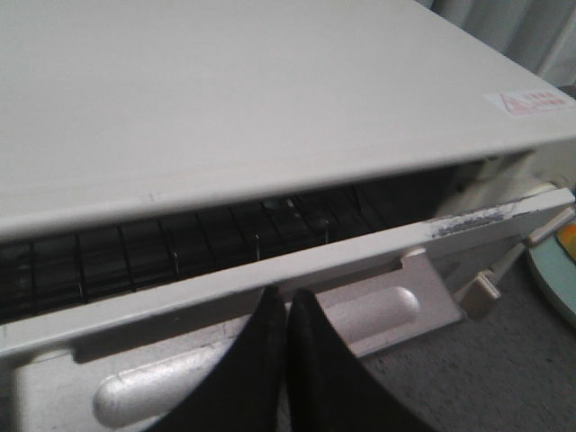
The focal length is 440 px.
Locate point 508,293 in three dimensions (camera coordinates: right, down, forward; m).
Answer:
(0.185, 0.081, 0.377)

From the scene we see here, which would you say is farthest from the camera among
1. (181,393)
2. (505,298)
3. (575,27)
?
(575,27)

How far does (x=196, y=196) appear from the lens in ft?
0.43

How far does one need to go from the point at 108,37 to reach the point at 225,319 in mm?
127

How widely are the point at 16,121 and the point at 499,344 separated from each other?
34.3 centimetres

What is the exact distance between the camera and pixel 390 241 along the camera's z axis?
171 mm

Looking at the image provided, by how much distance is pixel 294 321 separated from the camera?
9.5 cm

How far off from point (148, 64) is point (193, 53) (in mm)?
22

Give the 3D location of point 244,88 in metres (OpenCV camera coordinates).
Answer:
(-0.017, -0.043, 0.175)

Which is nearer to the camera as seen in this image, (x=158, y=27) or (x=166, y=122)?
(x=166, y=122)

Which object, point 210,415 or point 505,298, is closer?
point 210,415

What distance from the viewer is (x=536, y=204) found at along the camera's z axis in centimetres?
21.8

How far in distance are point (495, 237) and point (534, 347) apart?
179mm

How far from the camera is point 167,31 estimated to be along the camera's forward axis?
199 mm

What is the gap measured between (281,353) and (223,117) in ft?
0.31

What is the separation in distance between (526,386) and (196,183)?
302 millimetres

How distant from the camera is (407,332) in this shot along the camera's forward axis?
0.490 feet

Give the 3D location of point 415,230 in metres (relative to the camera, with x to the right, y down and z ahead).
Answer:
(0.051, 0.013, 0.179)

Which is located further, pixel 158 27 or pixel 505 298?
pixel 505 298

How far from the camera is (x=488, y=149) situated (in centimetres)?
17.8

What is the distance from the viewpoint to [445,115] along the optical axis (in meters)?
0.19

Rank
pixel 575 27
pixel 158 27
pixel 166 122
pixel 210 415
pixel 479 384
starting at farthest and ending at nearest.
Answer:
pixel 575 27, pixel 479 384, pixel 158 27, pixel 166 122, pixel 210 415

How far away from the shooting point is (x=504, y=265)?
265 millimetres
